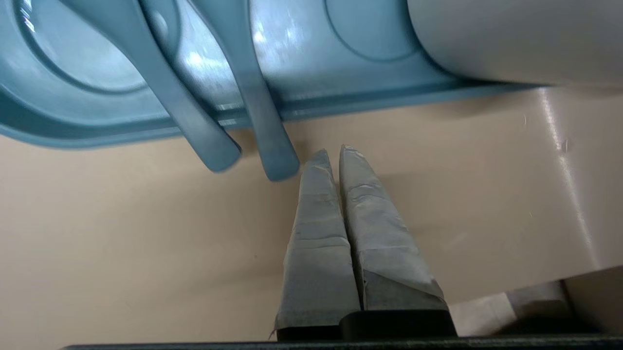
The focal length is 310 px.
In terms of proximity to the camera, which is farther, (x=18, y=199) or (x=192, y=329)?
(x=192, y=329)

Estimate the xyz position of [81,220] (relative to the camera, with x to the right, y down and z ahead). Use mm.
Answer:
(-163, 31, 221)

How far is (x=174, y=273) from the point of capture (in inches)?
9.68

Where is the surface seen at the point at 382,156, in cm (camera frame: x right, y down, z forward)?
(5.5, -1.6, 24.5)

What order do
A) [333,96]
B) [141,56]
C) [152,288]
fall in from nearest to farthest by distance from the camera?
1. [141,56]
2. [333,96]
3. [152,288]

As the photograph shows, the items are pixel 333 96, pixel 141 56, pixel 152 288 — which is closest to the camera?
pixel 141 56

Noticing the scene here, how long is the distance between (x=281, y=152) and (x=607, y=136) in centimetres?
29.7

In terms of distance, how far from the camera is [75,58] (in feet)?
0.559

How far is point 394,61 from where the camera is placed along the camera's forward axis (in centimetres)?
20.1

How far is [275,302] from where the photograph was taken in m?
0.269

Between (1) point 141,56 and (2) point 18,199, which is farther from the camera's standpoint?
(2) point 18,199

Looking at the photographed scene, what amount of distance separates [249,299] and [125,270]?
3.90 inches

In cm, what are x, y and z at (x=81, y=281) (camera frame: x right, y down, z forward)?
(-17.4, 7.9, 23.5)

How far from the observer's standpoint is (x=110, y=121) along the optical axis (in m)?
0.173

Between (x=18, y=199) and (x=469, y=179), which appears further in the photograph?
(x=469, y=179)

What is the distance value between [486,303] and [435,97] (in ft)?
0.759

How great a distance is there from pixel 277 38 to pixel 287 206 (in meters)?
0.121

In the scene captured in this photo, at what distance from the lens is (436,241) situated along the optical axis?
0.280 metres

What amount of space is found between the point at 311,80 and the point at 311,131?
0.143 ft

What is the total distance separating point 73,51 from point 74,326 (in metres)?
0.209

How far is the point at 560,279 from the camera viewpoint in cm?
32.0

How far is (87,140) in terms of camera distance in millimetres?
156

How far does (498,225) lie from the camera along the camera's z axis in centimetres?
28.6
